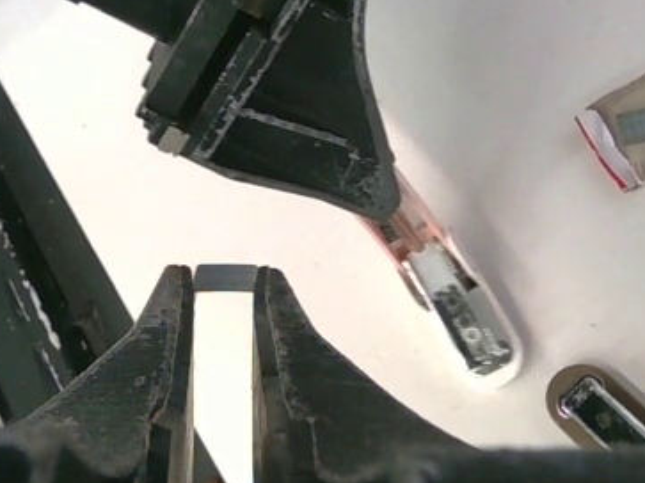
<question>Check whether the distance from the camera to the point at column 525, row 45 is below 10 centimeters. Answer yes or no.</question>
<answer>no</answer>
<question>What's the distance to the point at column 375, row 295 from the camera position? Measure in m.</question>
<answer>0.345 meters</answer>
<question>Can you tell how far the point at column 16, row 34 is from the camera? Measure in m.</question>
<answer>0.465 meters</answer>
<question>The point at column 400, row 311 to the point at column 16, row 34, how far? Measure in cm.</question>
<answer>30.8 centimeters</answer>
